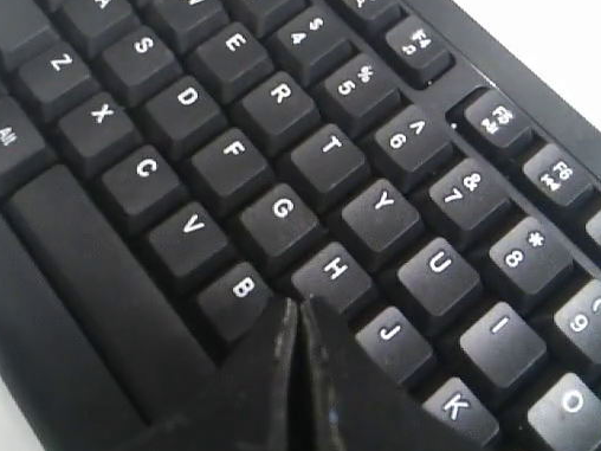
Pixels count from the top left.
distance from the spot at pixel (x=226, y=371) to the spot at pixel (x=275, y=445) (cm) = 2.3
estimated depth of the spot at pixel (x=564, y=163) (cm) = 13.9
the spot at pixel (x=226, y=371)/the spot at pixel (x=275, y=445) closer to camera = spot at pixel (x=275, y=445)
